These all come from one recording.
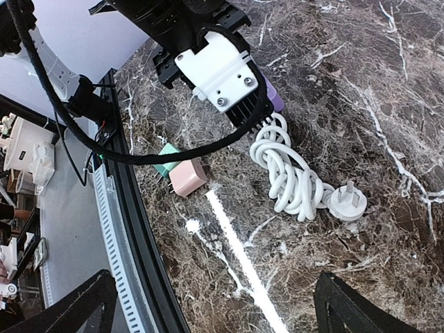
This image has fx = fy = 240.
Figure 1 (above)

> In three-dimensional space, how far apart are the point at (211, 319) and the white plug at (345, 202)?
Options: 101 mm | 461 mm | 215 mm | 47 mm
215 mm
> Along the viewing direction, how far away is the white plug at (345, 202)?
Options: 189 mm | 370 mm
189 mm
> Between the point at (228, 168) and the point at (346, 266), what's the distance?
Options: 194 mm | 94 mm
194 mm
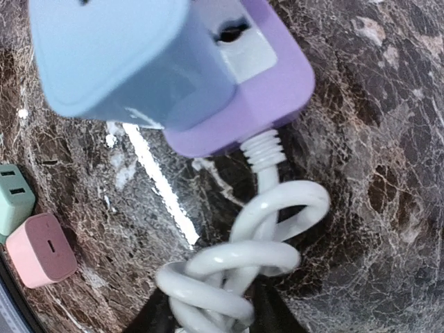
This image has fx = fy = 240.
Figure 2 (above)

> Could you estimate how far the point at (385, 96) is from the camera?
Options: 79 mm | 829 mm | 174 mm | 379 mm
79 mm
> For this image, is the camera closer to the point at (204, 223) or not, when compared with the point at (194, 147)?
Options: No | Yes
No
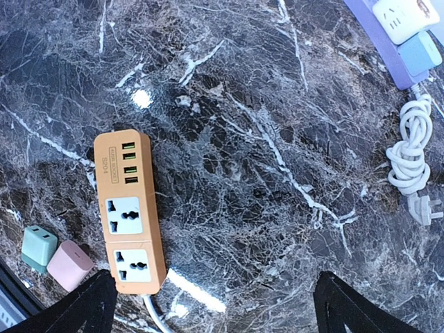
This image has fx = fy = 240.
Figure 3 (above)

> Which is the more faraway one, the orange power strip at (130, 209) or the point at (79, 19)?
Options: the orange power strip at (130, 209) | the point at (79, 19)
the point at (79, 19)
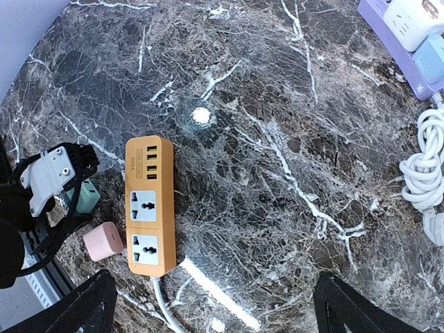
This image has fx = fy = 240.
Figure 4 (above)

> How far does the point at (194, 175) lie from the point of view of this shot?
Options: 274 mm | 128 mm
274 mm
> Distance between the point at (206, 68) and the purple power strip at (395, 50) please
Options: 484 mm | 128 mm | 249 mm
249 mm
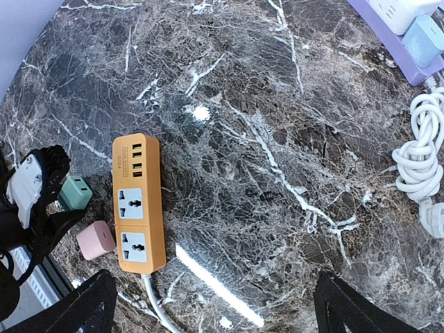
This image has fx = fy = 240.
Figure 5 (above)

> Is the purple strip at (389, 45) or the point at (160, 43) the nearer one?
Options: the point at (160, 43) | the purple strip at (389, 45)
the purple strip at (389, 45)
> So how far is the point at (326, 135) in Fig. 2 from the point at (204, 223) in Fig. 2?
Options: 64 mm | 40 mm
64 mm
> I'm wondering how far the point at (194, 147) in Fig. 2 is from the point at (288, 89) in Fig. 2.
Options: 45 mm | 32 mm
32 mm
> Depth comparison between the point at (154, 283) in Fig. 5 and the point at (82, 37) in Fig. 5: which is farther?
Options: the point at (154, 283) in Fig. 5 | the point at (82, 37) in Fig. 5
the point at (82, 37) in Fig. 5
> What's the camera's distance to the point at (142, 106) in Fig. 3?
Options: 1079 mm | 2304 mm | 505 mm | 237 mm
237 mm
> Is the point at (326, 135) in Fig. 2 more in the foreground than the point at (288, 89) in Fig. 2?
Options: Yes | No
No
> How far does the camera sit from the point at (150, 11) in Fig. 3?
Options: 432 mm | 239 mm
239 mm
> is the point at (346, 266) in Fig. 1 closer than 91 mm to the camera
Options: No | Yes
No
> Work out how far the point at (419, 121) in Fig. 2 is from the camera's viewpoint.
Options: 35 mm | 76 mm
76 mm
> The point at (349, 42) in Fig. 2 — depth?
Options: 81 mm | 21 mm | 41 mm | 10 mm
81 mm
